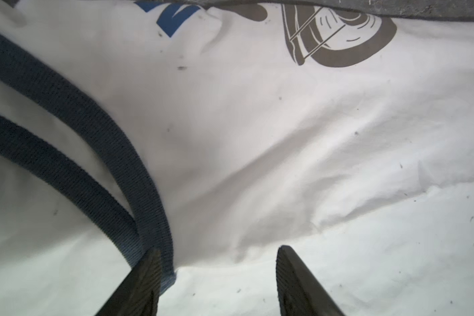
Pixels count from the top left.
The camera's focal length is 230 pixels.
If the navy strap near <37, 79> moves to the left, does it get farther from the gripper? Yes or no?
=> yes
From the camera's view, to reach the white cloth near <370, 163>, which way must the navy strap near <37, 79> travel horizontally?
=> right
Considering only the image's vertical axis, to reach the white cloth near <370, 163>, which way does the navy strap near <37, 79> need to move?
=> down
